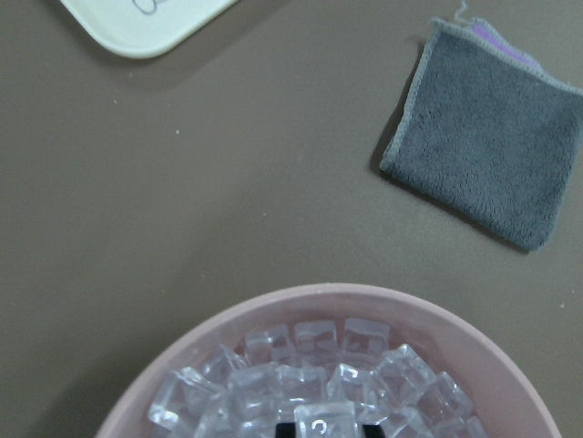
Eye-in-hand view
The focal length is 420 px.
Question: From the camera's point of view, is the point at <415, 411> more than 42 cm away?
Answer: no

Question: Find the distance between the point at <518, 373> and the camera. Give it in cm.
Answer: 17.2

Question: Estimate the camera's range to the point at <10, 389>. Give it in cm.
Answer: 23.4

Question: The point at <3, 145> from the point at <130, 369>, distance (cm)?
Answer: 15.3

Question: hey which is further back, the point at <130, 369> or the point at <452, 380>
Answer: point at <130, 369>

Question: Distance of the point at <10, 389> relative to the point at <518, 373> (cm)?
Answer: 26.0

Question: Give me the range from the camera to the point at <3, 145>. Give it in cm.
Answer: 25.1

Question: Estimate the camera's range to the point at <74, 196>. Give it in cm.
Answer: 25.3

